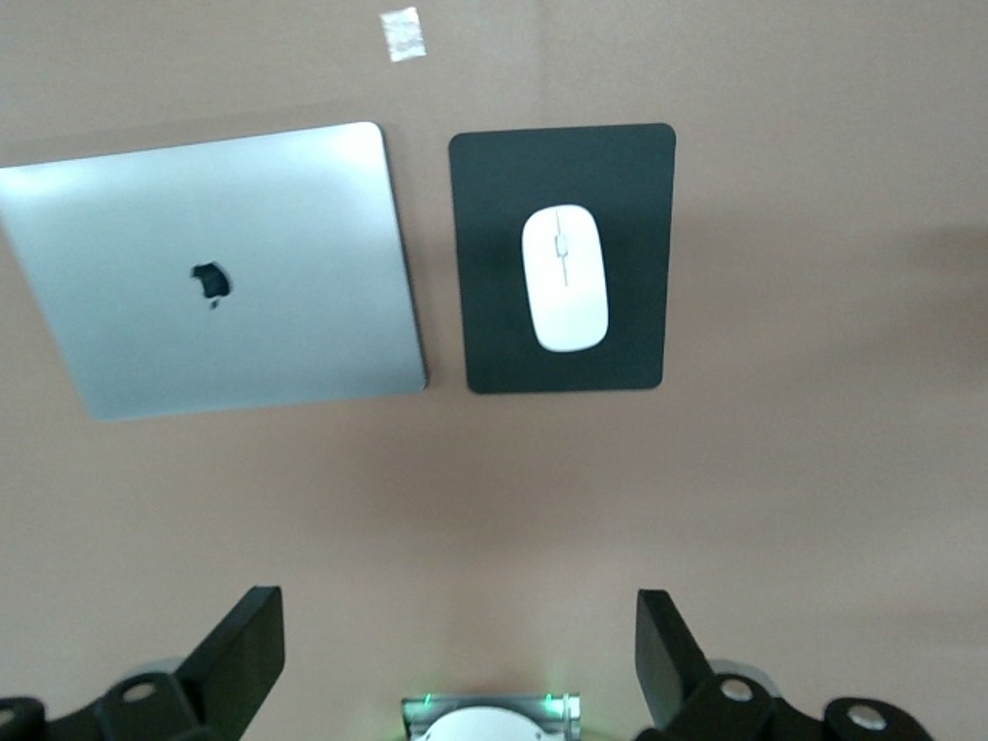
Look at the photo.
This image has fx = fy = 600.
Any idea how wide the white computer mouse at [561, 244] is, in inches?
approximately 2.3 inches
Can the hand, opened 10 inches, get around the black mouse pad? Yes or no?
yes
